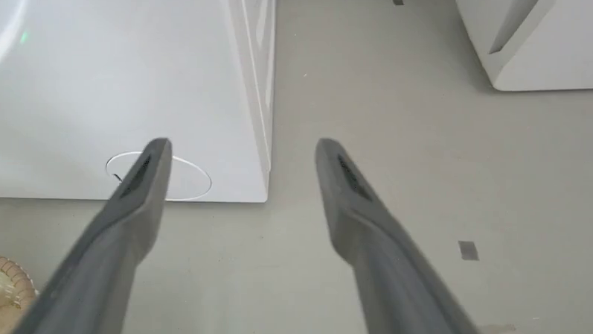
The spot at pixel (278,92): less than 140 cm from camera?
yes

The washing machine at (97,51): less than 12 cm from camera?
no

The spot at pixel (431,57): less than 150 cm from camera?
yes

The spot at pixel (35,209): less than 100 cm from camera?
yes

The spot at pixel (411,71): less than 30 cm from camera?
no

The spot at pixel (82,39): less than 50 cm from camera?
yes

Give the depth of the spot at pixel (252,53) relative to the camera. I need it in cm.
~30.4 cm

